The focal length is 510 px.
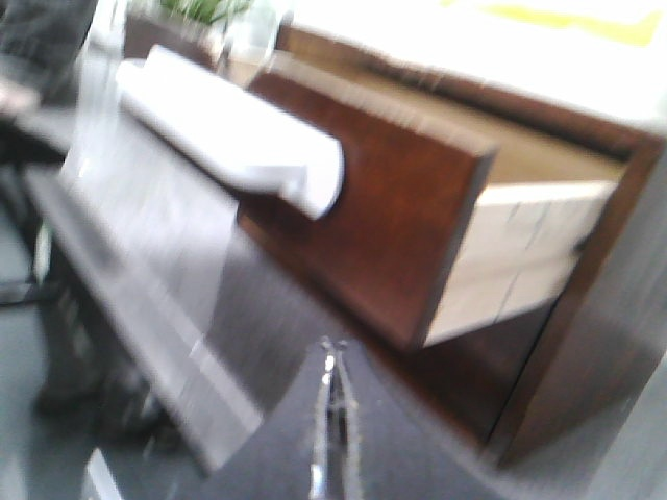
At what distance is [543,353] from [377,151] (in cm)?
16.3

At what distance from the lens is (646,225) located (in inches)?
10.68

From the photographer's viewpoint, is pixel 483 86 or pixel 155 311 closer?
pixel 483 86

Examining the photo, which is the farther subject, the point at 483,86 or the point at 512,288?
the point at 483,86

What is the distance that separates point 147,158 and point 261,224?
0.487m

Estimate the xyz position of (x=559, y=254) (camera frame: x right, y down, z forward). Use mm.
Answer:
(107, 7, 249)

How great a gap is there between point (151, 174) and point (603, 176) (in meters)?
0.527

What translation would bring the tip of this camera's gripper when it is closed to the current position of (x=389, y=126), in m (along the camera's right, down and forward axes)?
(0.019, -0.074, 0.075)

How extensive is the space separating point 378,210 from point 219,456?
0.198 meters

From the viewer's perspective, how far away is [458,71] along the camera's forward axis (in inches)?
12.98

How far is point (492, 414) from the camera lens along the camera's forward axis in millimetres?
308

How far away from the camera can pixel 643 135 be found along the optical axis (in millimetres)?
246

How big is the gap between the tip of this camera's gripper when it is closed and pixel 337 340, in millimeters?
284

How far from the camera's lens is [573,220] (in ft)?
0.792

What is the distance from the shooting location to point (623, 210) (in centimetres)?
25.3

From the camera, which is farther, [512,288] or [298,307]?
[298,307]

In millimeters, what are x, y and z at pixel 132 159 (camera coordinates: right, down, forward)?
(-267, -104, 669)

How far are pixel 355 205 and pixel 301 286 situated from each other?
0.822 feet

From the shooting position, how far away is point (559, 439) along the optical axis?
35.9 centimetres

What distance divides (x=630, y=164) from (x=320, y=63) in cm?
27.4

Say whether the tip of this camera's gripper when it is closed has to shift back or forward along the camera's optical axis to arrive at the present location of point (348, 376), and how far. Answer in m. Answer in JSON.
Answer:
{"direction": "back", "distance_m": 0.019}

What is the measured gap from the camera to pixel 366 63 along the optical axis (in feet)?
1.299

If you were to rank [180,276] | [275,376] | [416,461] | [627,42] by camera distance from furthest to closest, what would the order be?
[180,276], [275,376], [627,42], [416,461]

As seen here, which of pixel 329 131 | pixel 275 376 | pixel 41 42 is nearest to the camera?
pixel 329 131

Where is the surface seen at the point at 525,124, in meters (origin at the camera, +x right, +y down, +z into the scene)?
(0.111, -0.068, 0.304)

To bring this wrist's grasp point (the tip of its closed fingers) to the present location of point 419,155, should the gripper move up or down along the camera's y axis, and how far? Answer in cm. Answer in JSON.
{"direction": "up", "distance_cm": 6.2}

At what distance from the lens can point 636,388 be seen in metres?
0.451
